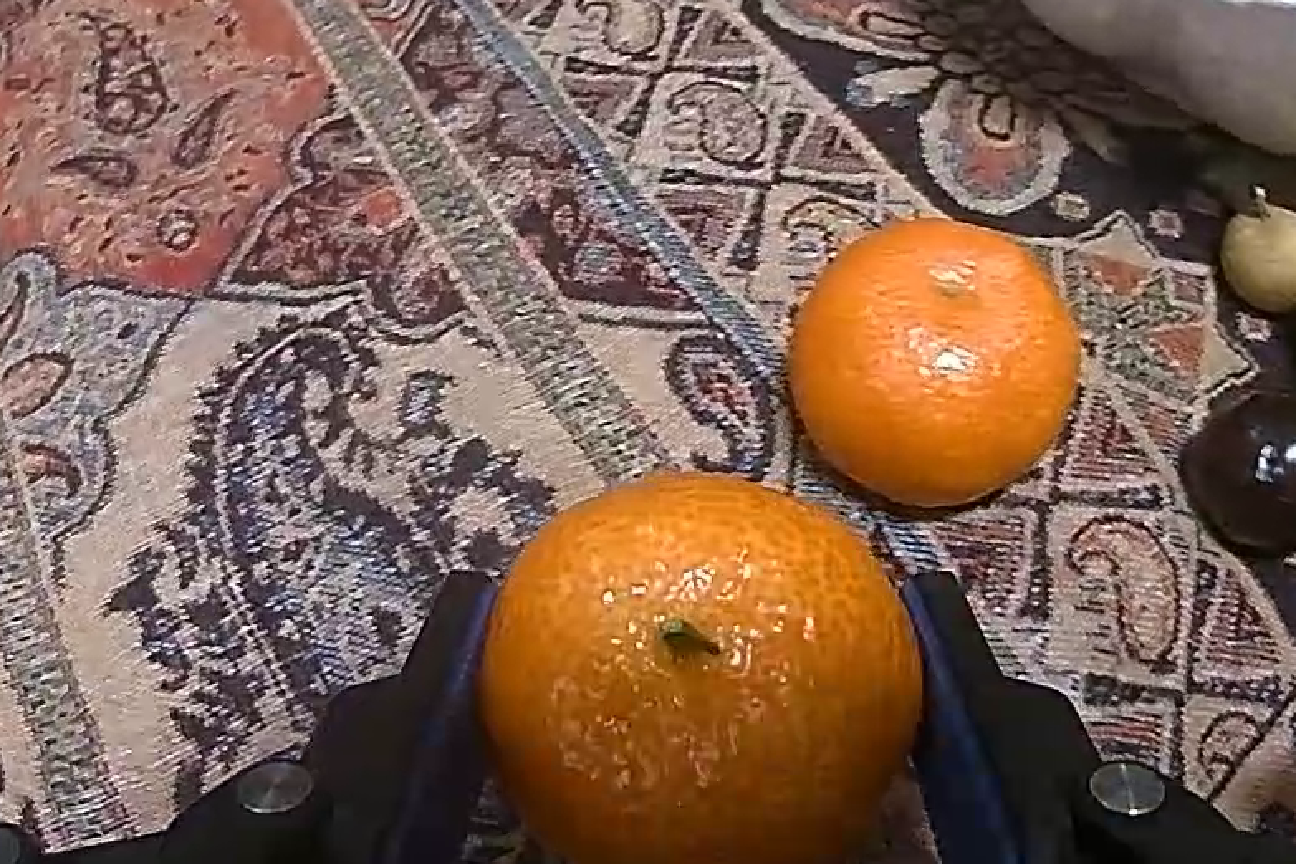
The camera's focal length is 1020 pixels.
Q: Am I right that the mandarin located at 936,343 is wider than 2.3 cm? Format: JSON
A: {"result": true}
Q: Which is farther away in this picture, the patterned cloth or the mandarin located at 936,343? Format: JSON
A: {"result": "patterned cloth"}
